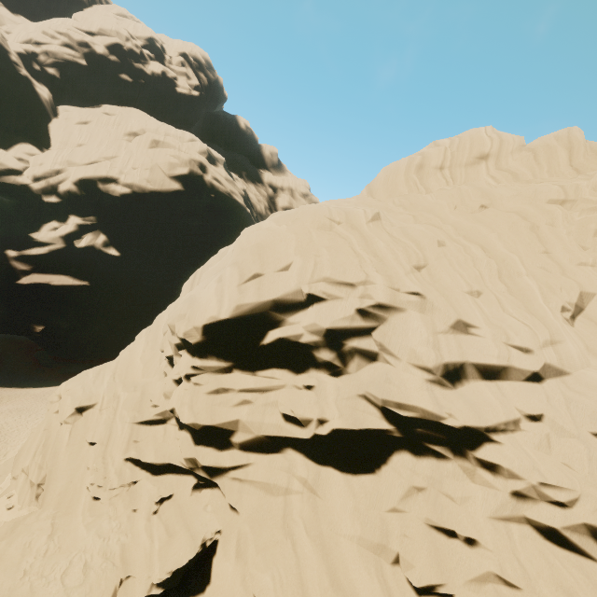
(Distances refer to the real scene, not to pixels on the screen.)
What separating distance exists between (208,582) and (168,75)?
77939mm

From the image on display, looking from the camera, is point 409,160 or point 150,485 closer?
point 150,485

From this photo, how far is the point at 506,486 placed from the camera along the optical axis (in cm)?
968

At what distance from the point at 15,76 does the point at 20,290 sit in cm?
3290

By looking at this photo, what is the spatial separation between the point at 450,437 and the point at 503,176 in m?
19.4

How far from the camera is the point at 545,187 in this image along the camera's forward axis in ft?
56.2

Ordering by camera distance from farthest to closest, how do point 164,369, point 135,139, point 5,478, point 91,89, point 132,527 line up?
point 91,89 → point 135,139 → point 5,478 → point 164,369 → point 132,527

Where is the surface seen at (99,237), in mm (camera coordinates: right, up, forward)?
(-28856, 8853, 43250)

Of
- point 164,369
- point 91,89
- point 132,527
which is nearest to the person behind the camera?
point 132,527

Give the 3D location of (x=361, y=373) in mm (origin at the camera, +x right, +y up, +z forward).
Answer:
(2455, -2928, 11641)

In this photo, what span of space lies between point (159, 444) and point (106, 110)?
57806 mm

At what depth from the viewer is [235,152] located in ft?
252

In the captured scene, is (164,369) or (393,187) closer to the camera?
(164,369)

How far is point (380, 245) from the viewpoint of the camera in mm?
13039

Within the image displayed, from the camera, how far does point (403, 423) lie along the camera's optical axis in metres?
10.7

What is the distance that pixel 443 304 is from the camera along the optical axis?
11430 mm

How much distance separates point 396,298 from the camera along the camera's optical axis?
11180 mm

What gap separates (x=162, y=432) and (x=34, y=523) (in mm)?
6088

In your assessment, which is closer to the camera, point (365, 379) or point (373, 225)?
point (365, 379)

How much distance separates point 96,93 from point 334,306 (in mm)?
67934

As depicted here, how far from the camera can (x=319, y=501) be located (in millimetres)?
11742

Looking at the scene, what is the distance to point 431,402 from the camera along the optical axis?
33.6 ft

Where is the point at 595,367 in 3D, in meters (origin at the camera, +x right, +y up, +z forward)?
(11.19, -2.58, 11.24)
